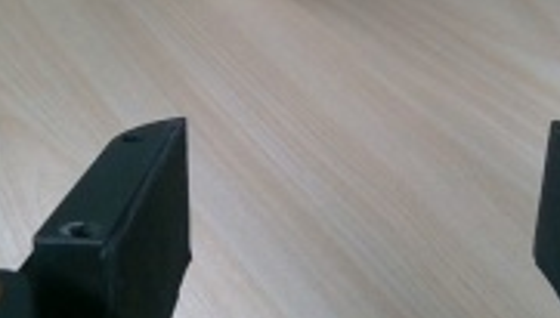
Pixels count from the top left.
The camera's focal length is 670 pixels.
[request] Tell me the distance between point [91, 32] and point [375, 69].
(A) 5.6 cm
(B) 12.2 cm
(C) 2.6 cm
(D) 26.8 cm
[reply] B
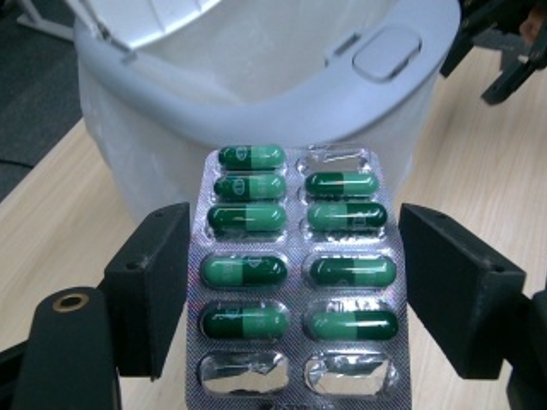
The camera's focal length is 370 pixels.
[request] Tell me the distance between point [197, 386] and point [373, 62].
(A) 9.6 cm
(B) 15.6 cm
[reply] B
